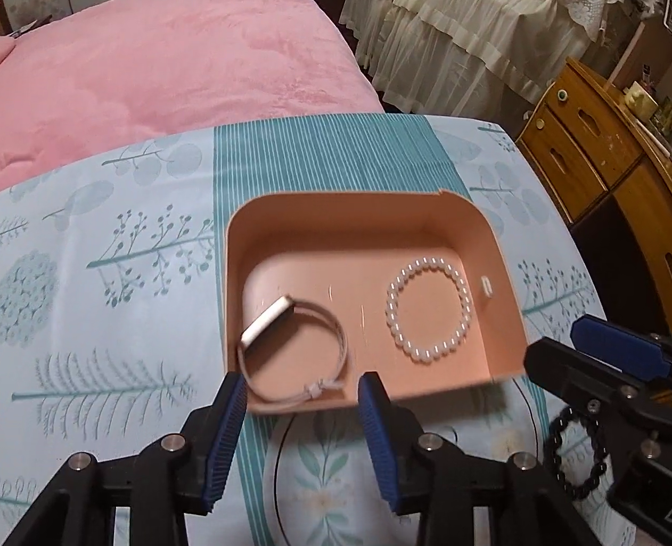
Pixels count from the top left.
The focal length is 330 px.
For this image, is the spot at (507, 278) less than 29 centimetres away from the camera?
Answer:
Yes.
